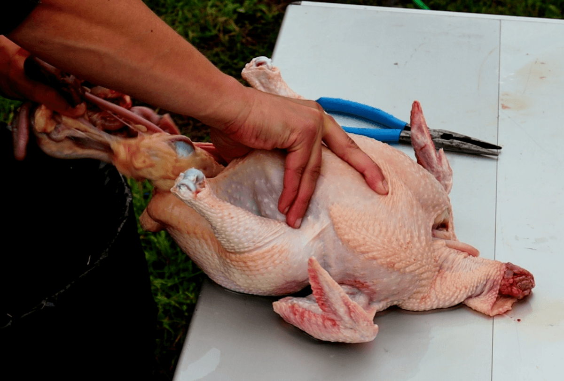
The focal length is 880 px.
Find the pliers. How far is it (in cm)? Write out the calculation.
Location: (403, 127)
Edge pixels: (316, 101), (498, 153)
Size in pixels = √((498 - 316)² + (153 - 101)²) = 189 px
Physical size ≈ 21.5 cm
Distance = focal length · physical size / size in pixels = 880 · 21.5 / 189 = 100.1 cm
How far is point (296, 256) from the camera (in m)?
0.81
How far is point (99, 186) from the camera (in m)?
0.93
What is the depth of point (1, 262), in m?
1.01
